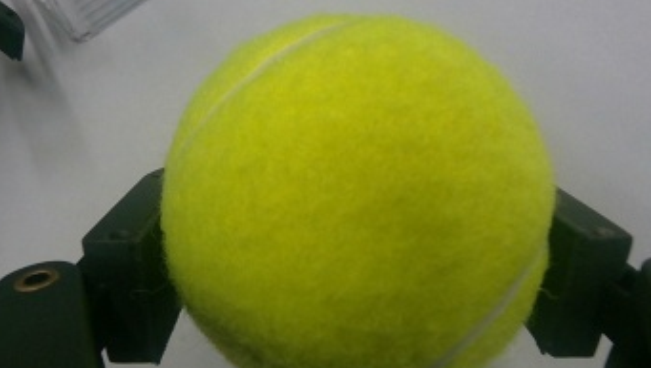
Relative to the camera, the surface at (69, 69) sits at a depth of 24.0 centimeters.
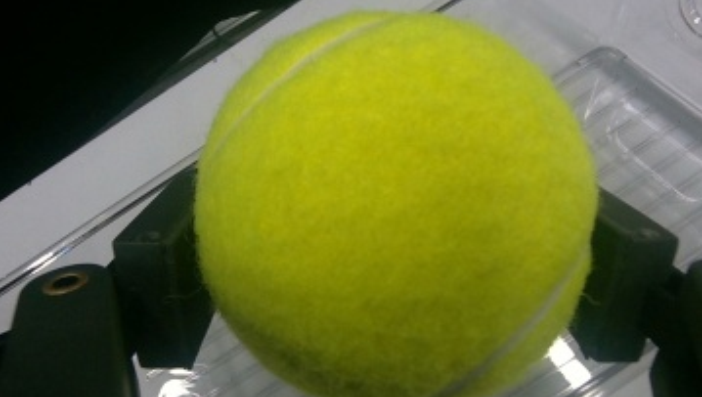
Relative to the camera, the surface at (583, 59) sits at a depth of 18.9 centimeters.
